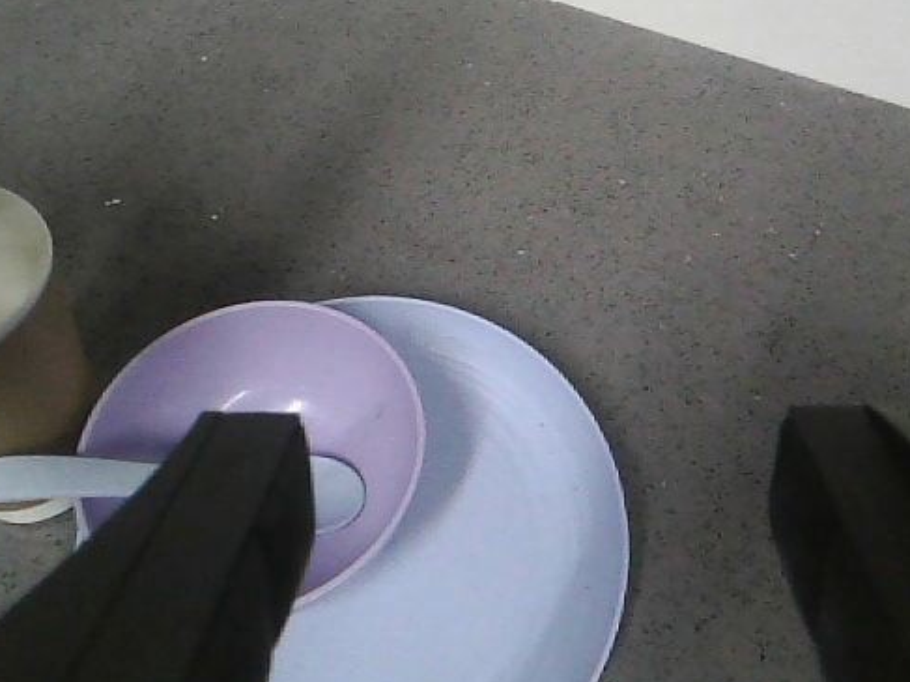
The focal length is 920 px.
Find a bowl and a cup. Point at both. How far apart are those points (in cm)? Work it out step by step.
Bowl: at (301, 359), depth ≈ 42.2 cm
Cup: at (17, 370), depth ≈ 32.0 cm
Offset across the image ≈ 7.1 cm
Depth offset = 42.2 - 32.0 = 10.2 cm
Distance = √(offset across the image² + depth offset²) = √(7.1² + 10.2²) = 12.4 cm
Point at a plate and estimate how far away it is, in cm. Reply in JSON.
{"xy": [488, 604], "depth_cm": 39.1}
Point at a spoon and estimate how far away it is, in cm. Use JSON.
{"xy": [27, 477], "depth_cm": 34.2}
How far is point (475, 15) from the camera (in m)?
0.631
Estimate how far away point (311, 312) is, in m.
0.406
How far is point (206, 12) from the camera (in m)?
0.608
